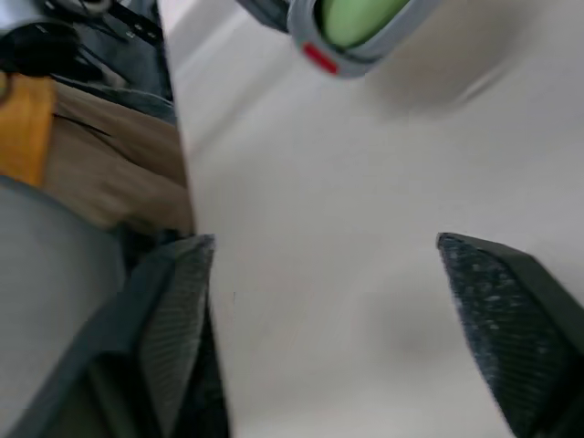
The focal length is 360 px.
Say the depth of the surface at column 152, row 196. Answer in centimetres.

83.9cm

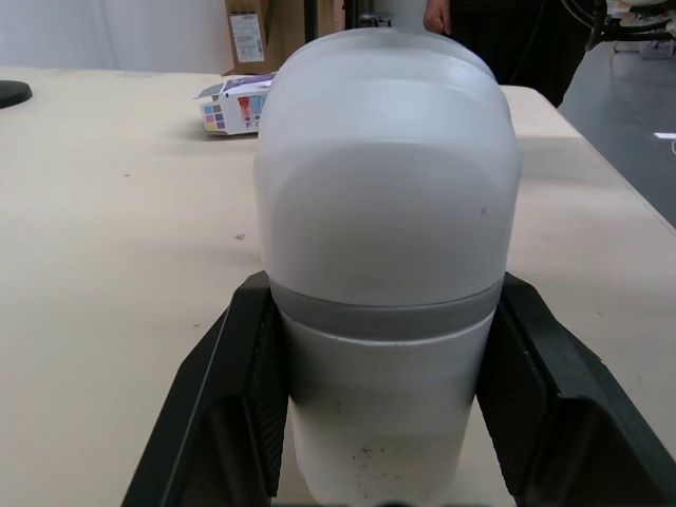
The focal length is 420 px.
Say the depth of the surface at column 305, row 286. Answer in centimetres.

6.6cm

